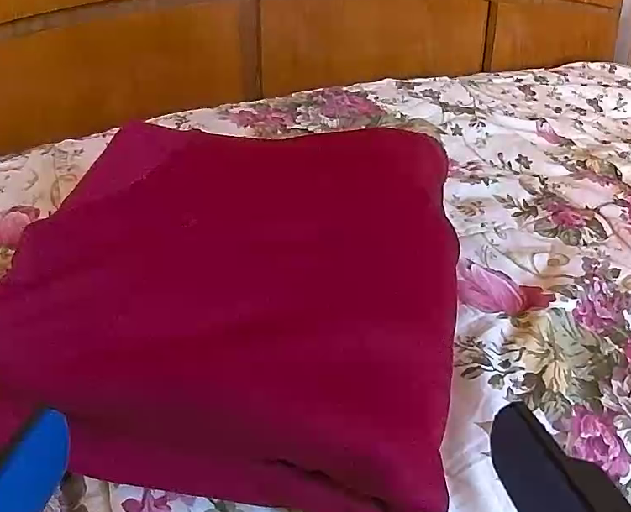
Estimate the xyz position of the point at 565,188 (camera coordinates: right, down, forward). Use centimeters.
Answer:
(24.6, -6.7, 46.5)

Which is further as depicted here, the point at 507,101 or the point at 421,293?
the point at 507,101

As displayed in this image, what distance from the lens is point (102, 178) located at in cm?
29.2

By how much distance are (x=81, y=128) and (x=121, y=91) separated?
2.78 inches

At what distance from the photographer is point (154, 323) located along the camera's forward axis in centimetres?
19.8

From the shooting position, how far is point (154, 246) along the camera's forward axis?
0.761 feet

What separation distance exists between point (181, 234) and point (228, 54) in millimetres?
466

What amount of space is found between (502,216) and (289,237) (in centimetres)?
23.9

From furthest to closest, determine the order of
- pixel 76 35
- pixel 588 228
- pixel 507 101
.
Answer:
pixel 507 101, pixel 76 35, pixel 588 228

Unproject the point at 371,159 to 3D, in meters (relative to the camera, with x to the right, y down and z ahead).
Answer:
(0.036, -0.061, 0.320)

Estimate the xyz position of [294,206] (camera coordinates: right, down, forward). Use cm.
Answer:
(-1.1, -2.5, 26.7)

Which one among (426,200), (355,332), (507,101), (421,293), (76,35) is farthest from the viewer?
(507,101)

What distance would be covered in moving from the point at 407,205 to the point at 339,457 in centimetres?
15.4

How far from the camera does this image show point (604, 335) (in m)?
0.294

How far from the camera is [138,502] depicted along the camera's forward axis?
19.8 cm

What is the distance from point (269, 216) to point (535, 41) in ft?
2.592

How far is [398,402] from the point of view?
0.189 metres

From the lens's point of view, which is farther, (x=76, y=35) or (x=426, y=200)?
(x=76, y=35)

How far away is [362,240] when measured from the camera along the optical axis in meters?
0.251

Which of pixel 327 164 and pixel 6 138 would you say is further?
pixel 6 138

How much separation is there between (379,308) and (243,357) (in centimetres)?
6.4

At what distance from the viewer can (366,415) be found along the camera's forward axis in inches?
7.13

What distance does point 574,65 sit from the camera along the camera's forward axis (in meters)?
0.800
